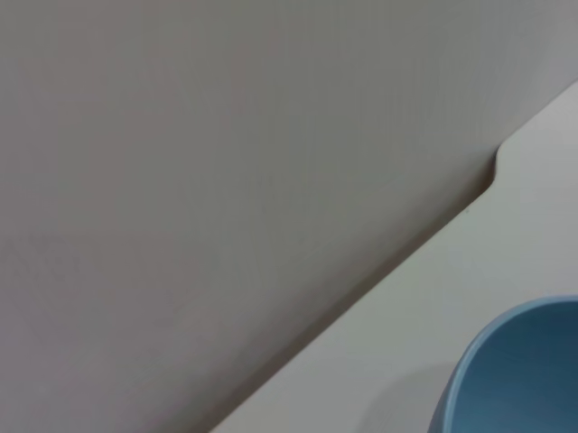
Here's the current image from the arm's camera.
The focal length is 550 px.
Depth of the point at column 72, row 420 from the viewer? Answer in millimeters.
Looks like 284mm.
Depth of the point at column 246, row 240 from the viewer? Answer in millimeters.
Looks like 305mm.
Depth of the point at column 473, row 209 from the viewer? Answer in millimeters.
Looks like 417mm.
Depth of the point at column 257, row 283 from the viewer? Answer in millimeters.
Looks like 332mm.
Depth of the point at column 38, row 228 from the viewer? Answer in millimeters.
Looks like 219mm.
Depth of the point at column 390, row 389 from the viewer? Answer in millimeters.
Looks like 324mm.
